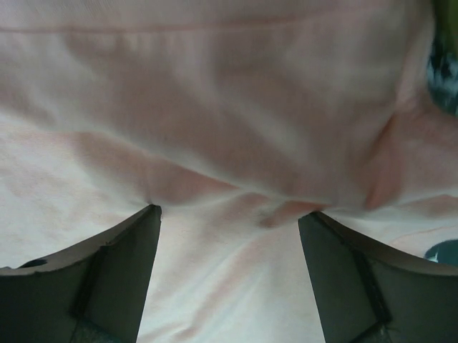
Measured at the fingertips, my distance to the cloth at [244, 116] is 5.5 centimeters.
